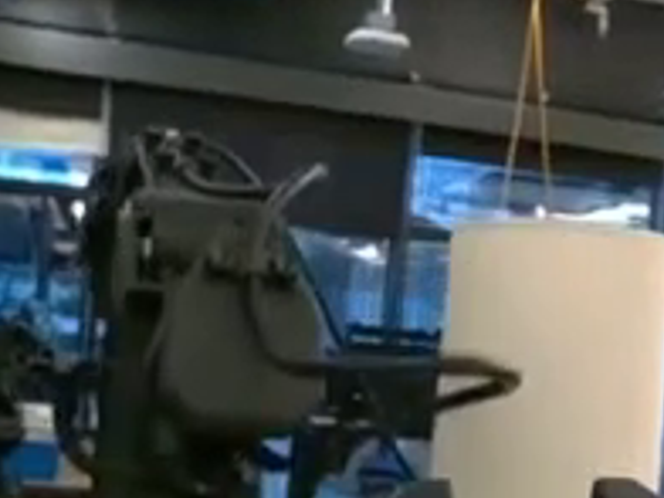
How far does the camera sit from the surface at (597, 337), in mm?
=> The surface at (597, 337) sits about 681 mm away.
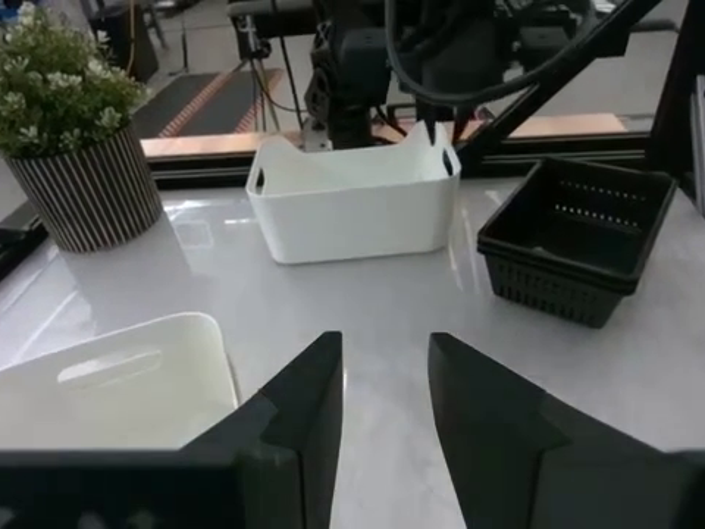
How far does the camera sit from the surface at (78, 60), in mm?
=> The surface at (78, 60) sits about 445 mm away.
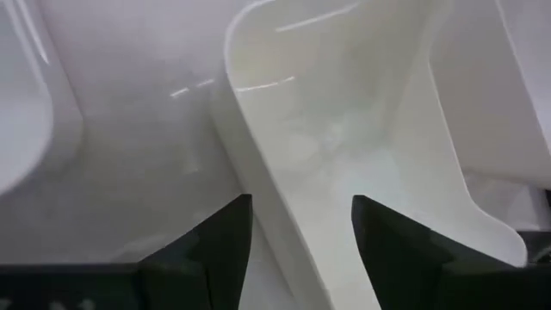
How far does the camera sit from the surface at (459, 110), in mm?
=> The surface at (459, 110) sits about 221 mm away.
